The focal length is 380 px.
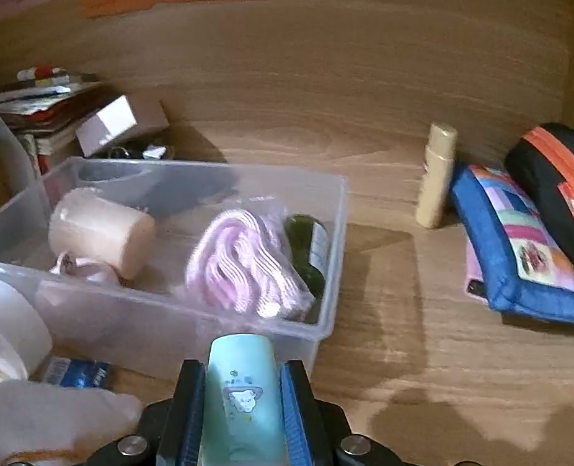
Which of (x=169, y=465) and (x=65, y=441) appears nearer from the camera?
(x=169, y=465)

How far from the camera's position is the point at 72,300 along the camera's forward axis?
181 mm

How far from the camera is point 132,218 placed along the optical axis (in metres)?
0.262

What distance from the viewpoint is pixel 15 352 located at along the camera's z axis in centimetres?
17.3

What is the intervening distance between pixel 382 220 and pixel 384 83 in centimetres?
13.7

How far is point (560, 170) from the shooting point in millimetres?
238

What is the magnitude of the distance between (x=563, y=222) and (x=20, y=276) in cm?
36.4

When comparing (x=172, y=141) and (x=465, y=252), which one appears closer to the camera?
(x=465, y=252)

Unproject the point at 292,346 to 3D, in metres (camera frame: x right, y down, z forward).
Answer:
(0.003, 0.051, 0.166)

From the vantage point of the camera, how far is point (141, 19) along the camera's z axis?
1.116 feet

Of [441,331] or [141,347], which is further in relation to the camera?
[441,331]

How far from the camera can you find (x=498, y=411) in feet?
0.641

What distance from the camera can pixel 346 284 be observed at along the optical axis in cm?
29.5

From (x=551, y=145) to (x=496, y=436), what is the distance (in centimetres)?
22.6

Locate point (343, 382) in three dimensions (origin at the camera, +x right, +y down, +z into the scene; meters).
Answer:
(0.036, 0.089, 0.217)

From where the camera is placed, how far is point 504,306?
224 mm

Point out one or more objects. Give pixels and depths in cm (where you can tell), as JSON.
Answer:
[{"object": "clear plastic container", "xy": [325, 251]}, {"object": "black-and-orange case", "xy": [567, 196]}, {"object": "blue zip pouch", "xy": [530, 251], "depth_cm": 23.5}, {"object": "white round lid", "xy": [5, 329], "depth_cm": 17.1}, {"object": "white drawstring pouch", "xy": [39, 425], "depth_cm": 13.6}, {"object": "cream tube", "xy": [437, 177], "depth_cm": 33.5}]

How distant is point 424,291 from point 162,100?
32.5 centimetres
